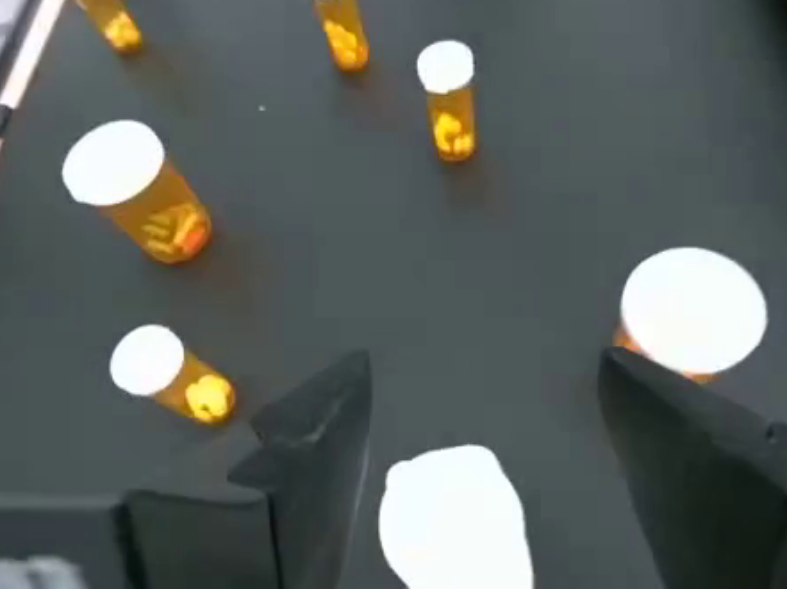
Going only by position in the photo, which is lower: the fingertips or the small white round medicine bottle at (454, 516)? the small white round medicine bottle at (454, 516)
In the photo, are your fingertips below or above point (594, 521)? above
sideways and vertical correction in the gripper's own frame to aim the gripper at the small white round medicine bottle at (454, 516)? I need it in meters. left: 0.003 m; down: 0.065 m
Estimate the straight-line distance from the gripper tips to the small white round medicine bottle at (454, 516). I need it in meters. roughly 0.072 m
